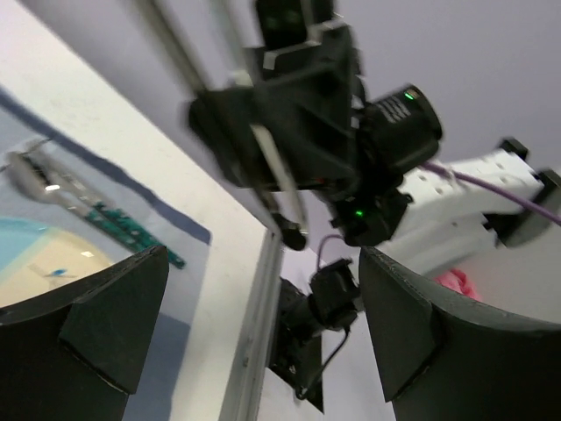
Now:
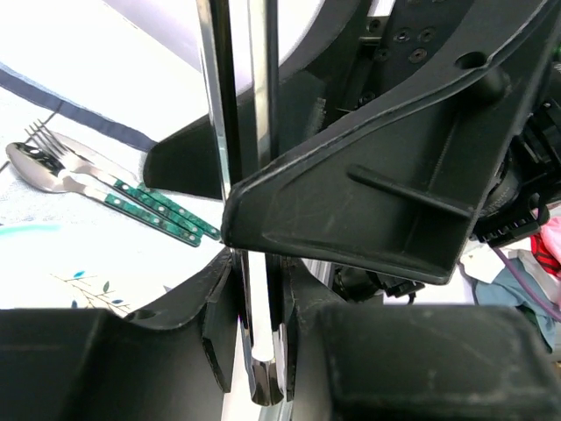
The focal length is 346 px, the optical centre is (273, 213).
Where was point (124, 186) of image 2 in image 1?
[103, 208]
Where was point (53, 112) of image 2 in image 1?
[46, 138]
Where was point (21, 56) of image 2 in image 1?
[24, 91]
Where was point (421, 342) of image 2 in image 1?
on the gripper
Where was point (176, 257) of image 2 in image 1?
hidden
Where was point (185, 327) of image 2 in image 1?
on the gripper
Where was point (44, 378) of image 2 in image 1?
on the gripper
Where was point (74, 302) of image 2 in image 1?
hidden
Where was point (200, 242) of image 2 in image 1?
hidden
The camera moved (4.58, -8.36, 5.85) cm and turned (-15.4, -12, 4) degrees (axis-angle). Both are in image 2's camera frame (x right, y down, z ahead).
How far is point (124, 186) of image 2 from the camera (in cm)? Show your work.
Match in image 1: (103, 208)
Lens distortion: small
Corrected for the turn = (103, 208) rotated by (15.4, 12, -4) degrees = (179, 125)
Disparity in y = 125 - 186 = -61 px
Pixels from centre = 125 - 213 = -88 px
Depth = (focal length * move down - pixels from centre * move ahead) / disparity = (346 * (-8.36) - (-88) * 5.85) / (-61) = (-2892.56 - (-514.8)) / (-61) = -2377.76 / (-61) = 39.0 cm
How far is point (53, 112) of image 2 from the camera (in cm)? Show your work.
Match in image 1: (46, 138)
Lens distortion: small
Corrected for the turn = (46, 138) rotated by (15.4, 12, -4) degrees = (116, 61)
Disparity in x = 116 - 53 = 63 px
Pixels from centre = 116 - 273 = -157 px
Depth = (focal length * move right - pixels from centre * move ahead) / disparity = (346 * 4.58 - (-157) * 5.85) / 63 = (1584.68 - (-918.45)) / 63 = 2503.13 / 63 = 39.7 cm
